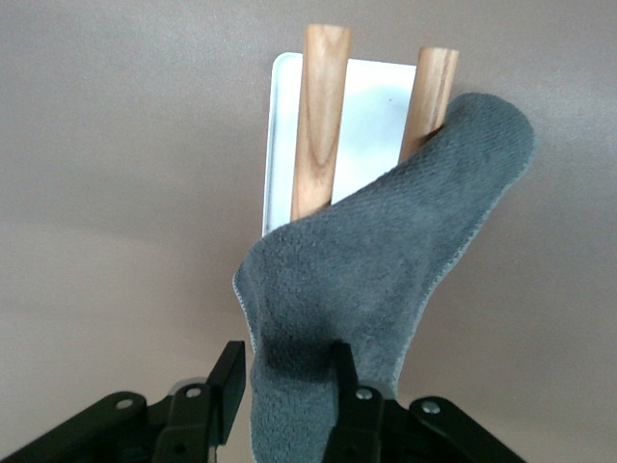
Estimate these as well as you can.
- more distant: the point at column 456, row 25 or the cloth seen at column 386, row 280: the point at column 456, row 25
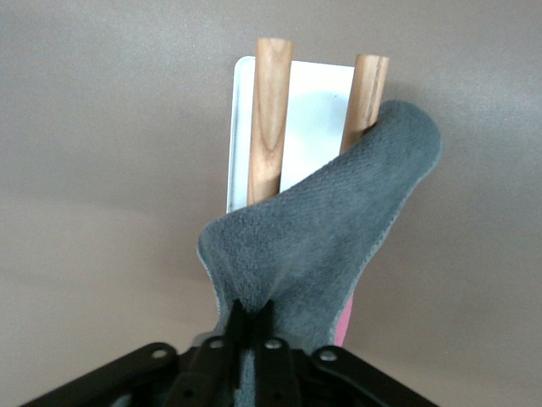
- more distant: the cloth seen at column 330, row 246 or the point at column 516, row 267: the point at column 516, row 267
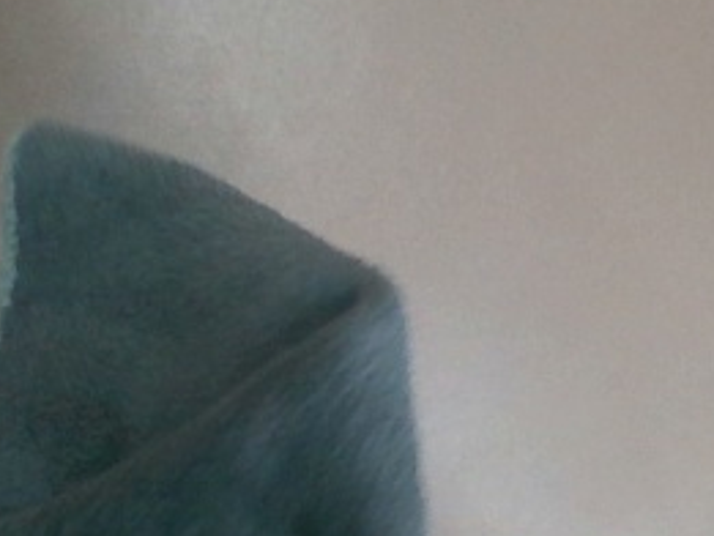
- more distant: the point at column 496, row 118 or the cloth seen at column 206, row 488: the point at column 496, row 118
